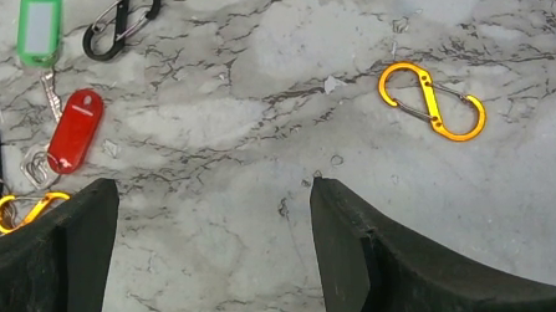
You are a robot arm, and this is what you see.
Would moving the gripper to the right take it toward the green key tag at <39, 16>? No.
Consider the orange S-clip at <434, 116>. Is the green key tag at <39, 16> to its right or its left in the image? left
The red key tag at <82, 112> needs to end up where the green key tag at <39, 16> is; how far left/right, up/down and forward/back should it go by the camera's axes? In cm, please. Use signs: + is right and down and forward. [-2.6, -5.4, 0.5]
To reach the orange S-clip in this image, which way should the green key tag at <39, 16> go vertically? down
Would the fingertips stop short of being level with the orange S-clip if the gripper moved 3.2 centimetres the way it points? Yes.
